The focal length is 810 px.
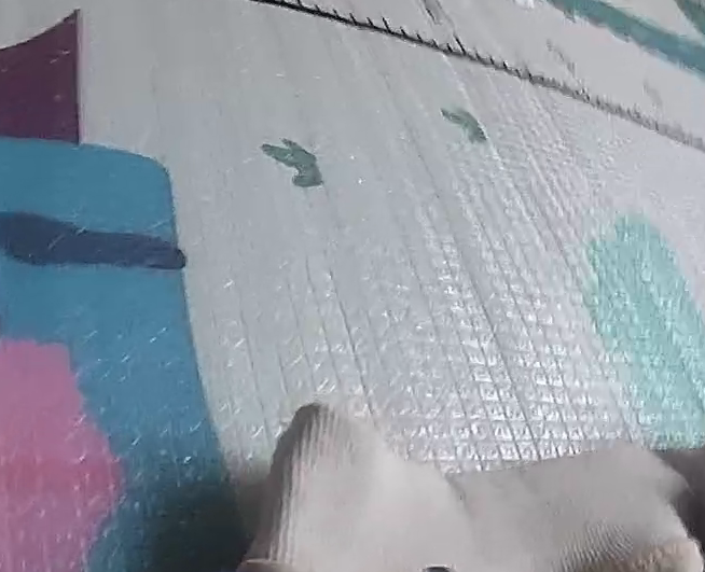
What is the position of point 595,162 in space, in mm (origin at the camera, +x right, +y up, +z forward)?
(132, 70, 424)

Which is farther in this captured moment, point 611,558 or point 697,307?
point 697,307

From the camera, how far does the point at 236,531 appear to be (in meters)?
0.190

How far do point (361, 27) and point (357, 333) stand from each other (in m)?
0.207

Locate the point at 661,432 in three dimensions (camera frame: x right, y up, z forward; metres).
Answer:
(0.123, -0.055, 0.300)

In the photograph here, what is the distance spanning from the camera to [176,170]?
26.5 cm

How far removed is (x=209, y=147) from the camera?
0.919 ft

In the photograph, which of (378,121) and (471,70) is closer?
(378,121)

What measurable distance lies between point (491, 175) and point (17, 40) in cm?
20.9

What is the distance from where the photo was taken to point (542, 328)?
0.997 ft

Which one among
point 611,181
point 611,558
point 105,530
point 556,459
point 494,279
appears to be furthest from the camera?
point 611,181

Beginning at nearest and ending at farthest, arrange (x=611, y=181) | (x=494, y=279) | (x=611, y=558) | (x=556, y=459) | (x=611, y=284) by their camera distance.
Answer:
(x=611, y=558) → (x=556, y=459) → (x=494, y=279) → (x=611, y=284) → (x=611, y=181)

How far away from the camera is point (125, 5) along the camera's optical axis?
12.49 inches

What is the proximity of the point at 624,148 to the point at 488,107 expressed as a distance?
0.358 feet

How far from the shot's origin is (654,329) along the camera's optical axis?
1.133ft

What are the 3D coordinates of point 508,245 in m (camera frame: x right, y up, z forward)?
(0.064, 0.018, 0.328)

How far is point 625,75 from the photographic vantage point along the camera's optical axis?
55.1 centimetres

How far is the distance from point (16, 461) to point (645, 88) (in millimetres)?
515

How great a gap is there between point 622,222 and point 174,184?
0.776ft

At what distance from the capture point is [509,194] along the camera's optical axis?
35.5cm

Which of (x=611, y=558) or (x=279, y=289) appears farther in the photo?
(x=279, y=289)

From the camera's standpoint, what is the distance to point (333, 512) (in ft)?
0.581

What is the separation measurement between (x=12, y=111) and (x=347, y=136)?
0.134m
